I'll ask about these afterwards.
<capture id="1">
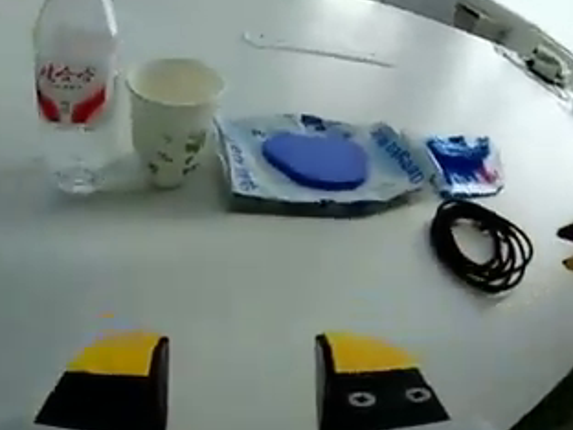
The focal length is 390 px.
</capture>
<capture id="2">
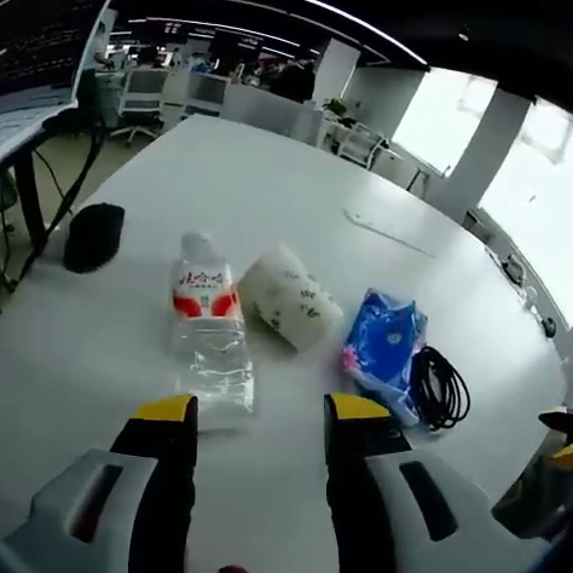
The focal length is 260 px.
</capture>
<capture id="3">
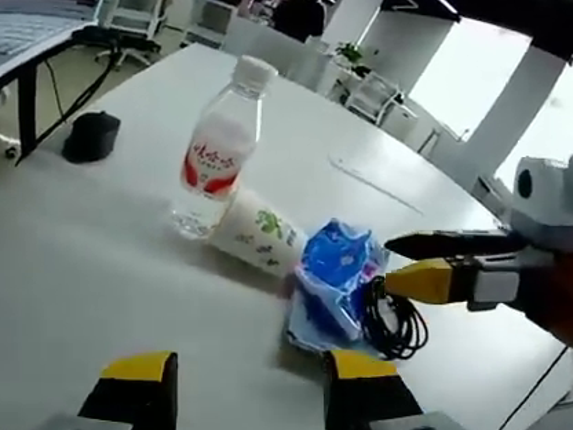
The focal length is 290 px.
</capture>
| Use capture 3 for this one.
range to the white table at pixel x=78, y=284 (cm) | 20.1 |
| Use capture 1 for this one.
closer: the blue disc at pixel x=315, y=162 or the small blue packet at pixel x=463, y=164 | blue disc |
